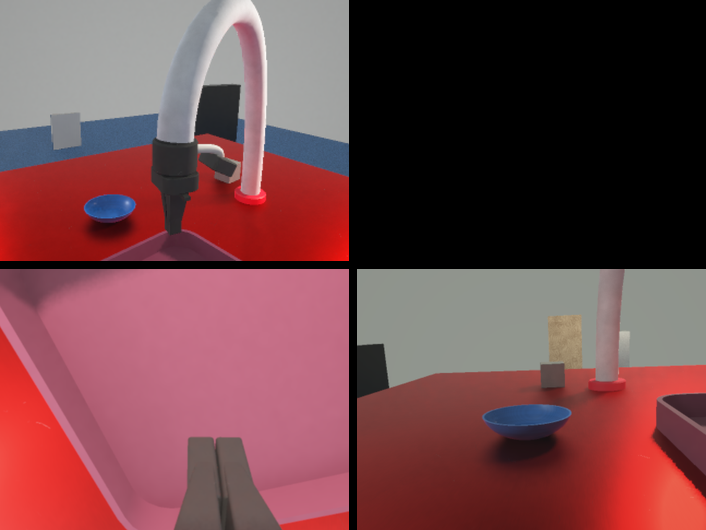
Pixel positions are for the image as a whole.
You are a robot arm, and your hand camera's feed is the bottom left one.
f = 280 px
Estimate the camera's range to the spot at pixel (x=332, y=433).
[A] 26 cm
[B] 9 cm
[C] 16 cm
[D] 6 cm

A

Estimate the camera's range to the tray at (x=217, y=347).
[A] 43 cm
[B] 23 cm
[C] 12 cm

B

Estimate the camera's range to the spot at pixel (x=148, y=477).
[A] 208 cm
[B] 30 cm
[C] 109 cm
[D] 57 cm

B

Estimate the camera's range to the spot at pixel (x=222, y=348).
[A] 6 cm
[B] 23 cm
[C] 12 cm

B

